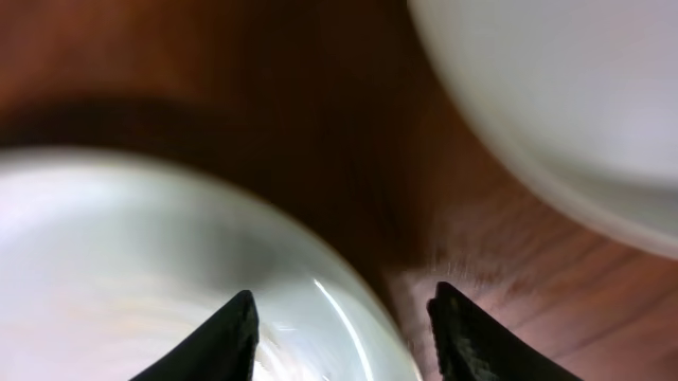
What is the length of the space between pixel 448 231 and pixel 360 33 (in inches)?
2.56

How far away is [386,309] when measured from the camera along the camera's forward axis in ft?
0.375

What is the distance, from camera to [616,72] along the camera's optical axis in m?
0.094

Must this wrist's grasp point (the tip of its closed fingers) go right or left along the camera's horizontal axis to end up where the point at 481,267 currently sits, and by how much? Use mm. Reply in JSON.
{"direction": "right", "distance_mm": 46}

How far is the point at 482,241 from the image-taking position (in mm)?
107

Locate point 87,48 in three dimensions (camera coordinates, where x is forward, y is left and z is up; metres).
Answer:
(0.107, 0.078, 0.044)

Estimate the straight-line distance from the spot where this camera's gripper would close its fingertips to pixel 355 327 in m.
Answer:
0.024

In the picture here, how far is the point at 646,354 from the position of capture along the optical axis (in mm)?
110

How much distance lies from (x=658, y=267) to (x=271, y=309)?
121mm

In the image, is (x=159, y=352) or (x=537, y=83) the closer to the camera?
(x=537, y=83)

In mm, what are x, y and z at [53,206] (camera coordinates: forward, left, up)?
(116, 96, -6)

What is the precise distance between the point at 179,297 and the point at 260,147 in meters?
0.060

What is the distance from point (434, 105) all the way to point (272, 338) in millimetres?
93

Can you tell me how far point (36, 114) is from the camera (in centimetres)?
11.2

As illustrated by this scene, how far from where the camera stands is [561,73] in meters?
0.095

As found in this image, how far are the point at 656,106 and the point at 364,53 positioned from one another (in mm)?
82

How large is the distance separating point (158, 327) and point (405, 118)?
0.111 metres

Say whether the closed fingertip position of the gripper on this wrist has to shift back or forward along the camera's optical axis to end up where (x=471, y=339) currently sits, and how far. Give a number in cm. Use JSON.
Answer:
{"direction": "back", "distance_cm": 2.7}

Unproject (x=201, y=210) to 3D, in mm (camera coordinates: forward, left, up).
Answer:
(110, 43, -7)

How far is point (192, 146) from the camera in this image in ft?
0.359

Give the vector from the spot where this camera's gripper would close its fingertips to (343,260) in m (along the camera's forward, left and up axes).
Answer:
(0.017, -0.003, 0.012)

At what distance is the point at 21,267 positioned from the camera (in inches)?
4.75

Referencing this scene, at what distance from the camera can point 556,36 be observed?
0.307 feet
